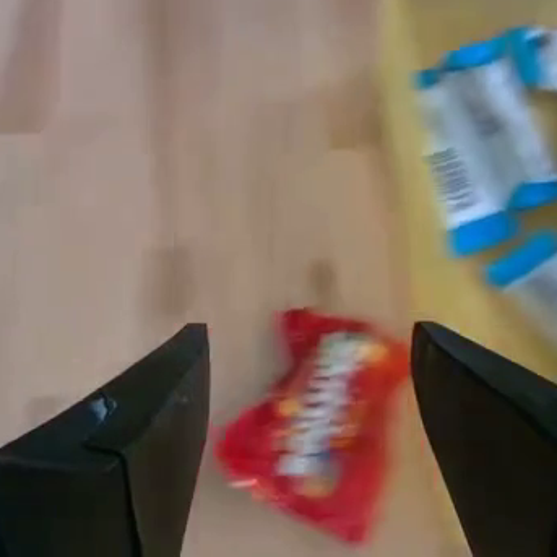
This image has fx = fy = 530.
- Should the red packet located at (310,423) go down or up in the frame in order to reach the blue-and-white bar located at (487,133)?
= up
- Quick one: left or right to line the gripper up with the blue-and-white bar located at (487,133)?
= right
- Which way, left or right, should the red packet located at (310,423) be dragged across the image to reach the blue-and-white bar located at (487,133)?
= right
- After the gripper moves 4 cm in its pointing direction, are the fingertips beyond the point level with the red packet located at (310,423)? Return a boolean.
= False
